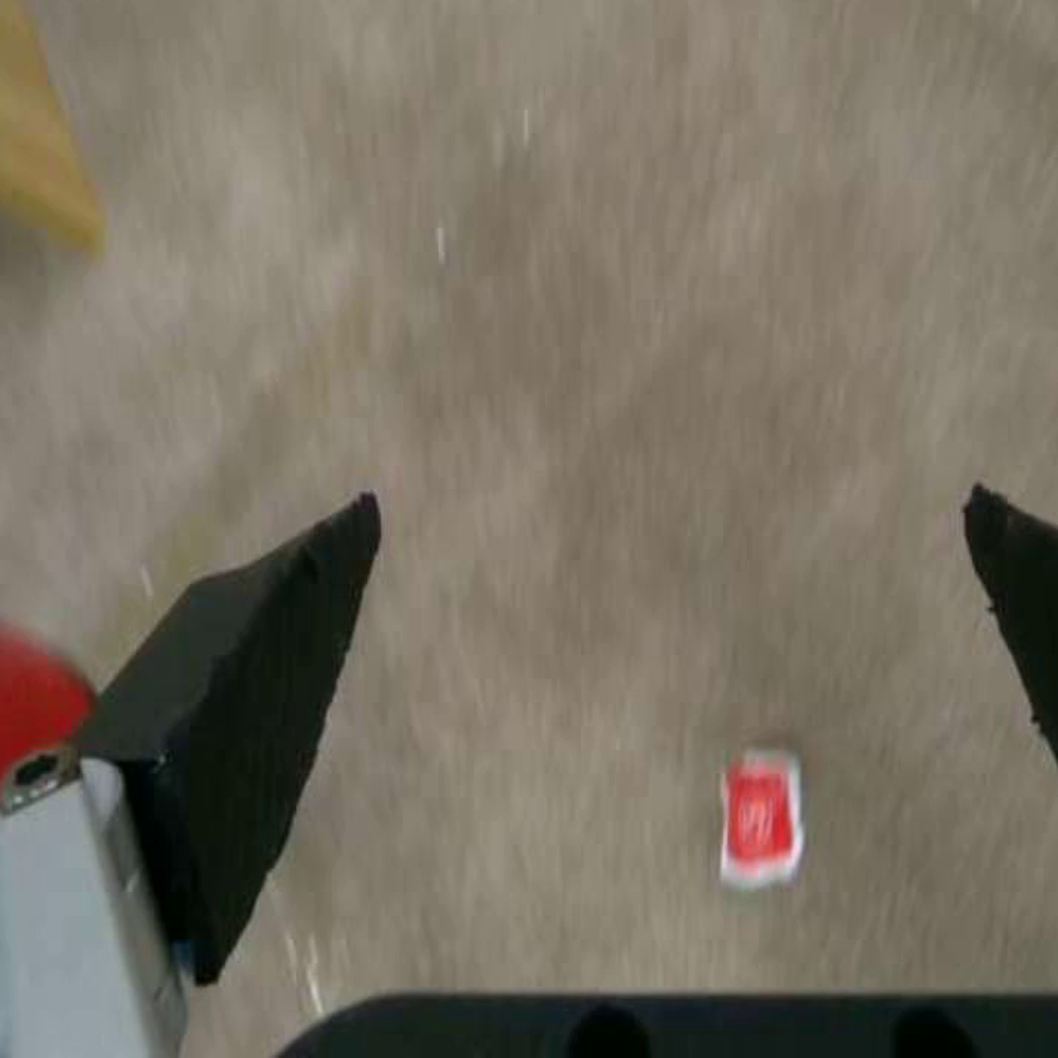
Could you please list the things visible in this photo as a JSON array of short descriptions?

["small red and white packet", "yellow object at the edge", "red object at the edge", "black and silver gripper parts", "mottled grey-brown surface"]

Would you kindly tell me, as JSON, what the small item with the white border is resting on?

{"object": "small red and white packet", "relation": "on", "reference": "mottled grey-brown surface"}

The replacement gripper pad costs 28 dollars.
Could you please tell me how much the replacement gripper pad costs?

The replacement gripper pad costs 28 dollars.

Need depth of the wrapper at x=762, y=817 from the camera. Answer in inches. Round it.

~15 inches

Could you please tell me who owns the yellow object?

The photo can't show that.

